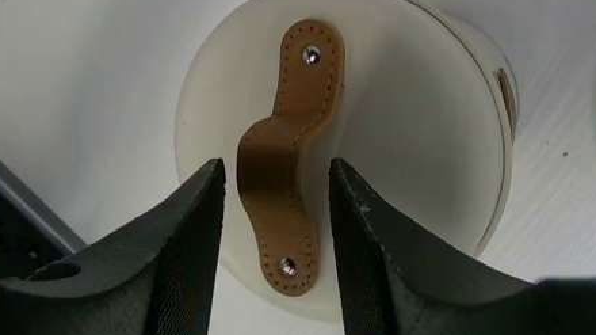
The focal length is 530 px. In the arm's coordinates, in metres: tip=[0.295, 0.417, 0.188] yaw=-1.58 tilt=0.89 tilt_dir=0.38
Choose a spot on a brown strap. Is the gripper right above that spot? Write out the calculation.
Brown strap: at (271, 149)
Spot straight below the gripper: (275, 168)
Error right in the image ≈ 0.003 m
Error up in the image ≈ 0.007 m
Image right, in the arm's axes = (cos(yaw), sin(yaw)) = (cos(-1.58), sin(-1.58)) = (-0.009, -1.000)
Image up, in the arm's axes = (-sin(yaw), cos(yaw)) = (1.000, -0.009)
Move = error right × image right + error up × image up = 0.003 × (-0.009, -1.000) + 0.007 × (1.000, -0.009) = (0.007, -0.003) m
Target = tip + move = (0.295, 0.417) + (0.007, -0.003) = (0.302, 0.414) m
Distance to move = √(0.007² + (-0.003)²) = 0.008 m
Lined up (within 0.02 m)? 0.008 < 0.02, so yes
